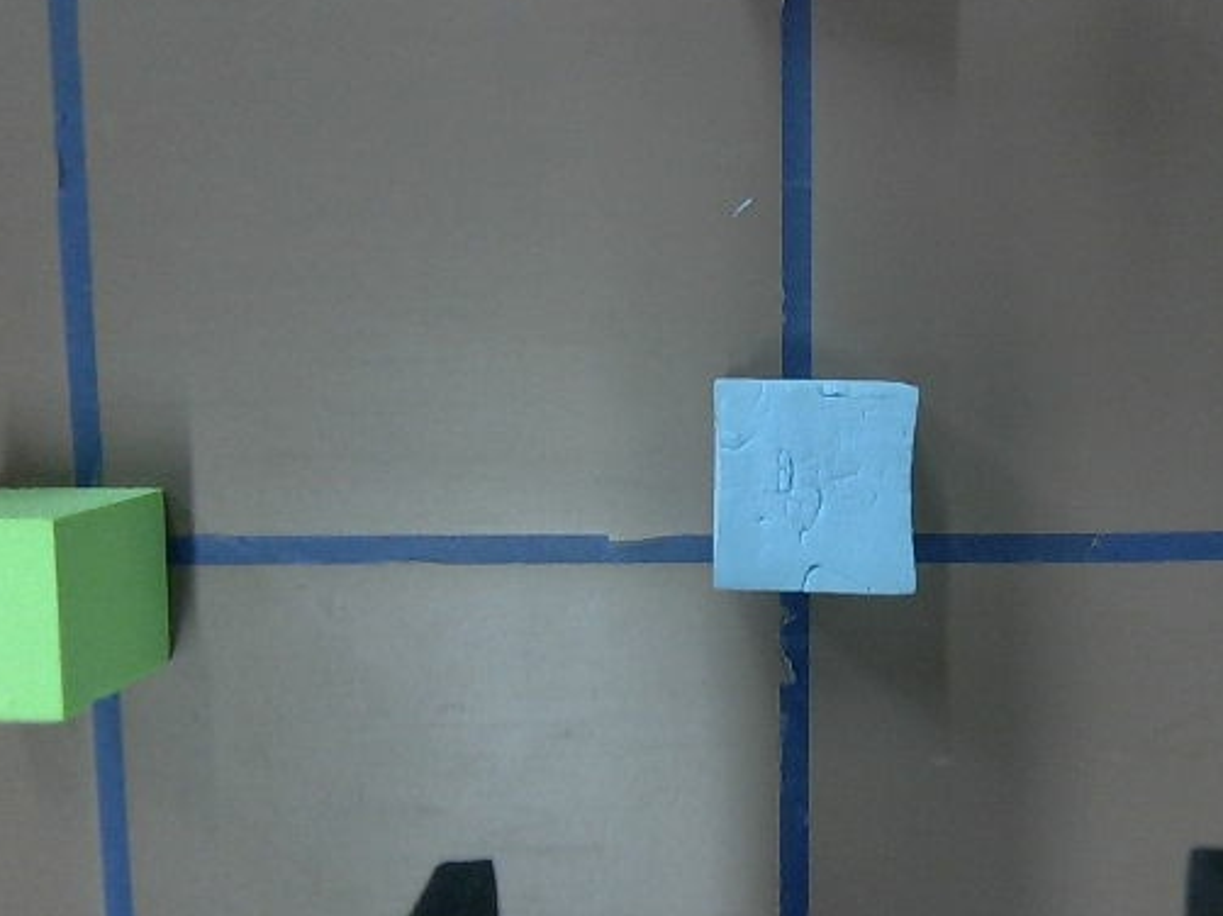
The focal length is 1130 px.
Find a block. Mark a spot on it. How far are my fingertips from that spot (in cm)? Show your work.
Where the fingertips would meet: at (834, 879), depth: about 16.0 cm
Block: at (62, 566), depth: about 33.2 cm
Ahead = object depth - fingertip depth = 33.2 - 16.0 = 17.2 cm
Right of the fingertips: about -21.4 cm
Down from the fingertips: about -3.1 cm
Straight-line distance = sqrt(ahead^2 + right^2 + down^2) = sqrt(17.2^2 + (-21.4)^2 + (-3.1)^2) = 27.6 cm
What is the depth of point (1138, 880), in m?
0.39
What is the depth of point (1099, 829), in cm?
39.2
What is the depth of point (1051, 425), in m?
0.38
